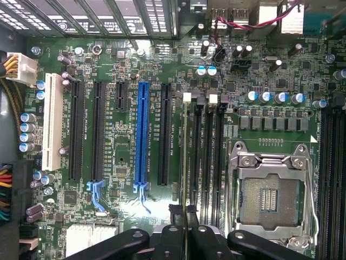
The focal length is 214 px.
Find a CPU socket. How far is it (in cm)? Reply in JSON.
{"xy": [268, 200], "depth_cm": 19.0}
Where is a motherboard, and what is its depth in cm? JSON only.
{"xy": [125, 162], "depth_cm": 19.7}
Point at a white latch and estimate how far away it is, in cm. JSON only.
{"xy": [186, 97], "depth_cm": 17.7}
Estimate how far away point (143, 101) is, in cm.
18.9
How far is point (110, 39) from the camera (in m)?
0.20
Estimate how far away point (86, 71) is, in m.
0.20
